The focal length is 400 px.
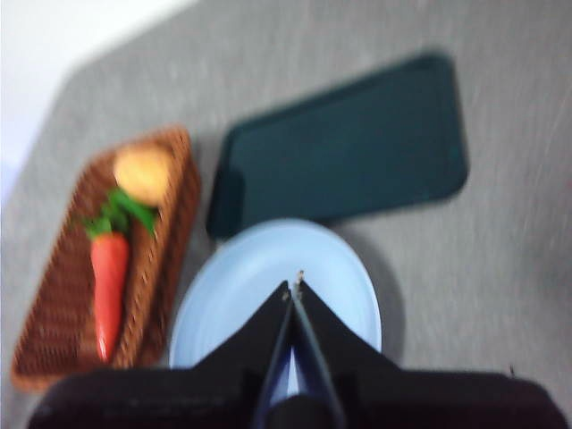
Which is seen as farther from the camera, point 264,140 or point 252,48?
point 252,48

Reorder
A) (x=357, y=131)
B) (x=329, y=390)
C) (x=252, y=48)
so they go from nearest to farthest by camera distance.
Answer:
1. (x=329, y=390)
2. (x=357, y=131)
3. (x=252, y=48)

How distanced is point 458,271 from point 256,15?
467 millimetres

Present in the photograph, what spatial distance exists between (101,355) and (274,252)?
0.22m

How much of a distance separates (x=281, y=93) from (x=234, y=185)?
123 mm

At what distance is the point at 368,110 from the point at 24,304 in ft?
1.80

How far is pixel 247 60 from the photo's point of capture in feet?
1.77

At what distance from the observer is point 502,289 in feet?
0.87

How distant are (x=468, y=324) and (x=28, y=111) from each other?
1.17m

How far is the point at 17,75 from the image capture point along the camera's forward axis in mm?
937

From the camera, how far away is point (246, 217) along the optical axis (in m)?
0.41

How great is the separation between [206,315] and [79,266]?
8.53 inches

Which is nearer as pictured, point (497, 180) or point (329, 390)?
point (329, 390)

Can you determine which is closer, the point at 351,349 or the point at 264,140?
the point at 351,349

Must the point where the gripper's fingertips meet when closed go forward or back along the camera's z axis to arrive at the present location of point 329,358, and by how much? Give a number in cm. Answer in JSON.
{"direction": "back", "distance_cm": 4.0}

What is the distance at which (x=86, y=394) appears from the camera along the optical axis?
5.3cm

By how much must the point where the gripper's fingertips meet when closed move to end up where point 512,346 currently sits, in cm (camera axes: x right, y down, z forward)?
(13.4, 5.2, 12.5)

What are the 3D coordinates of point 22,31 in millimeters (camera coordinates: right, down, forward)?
(-560, -377, 833)

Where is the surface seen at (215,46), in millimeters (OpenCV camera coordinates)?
(-114, -248, 599)

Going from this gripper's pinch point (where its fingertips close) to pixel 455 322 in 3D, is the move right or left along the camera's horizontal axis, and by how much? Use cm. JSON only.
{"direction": "right", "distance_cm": 10.8}

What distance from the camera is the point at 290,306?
109 mm

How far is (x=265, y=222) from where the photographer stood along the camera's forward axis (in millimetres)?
393

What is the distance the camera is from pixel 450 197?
307mm

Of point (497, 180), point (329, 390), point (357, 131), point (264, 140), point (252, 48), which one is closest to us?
point (329, 390)

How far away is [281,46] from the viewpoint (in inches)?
20.07

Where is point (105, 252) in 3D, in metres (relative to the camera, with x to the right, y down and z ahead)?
(-0.208, 0.044, 0.450)

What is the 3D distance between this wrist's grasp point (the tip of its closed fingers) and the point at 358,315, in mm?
191
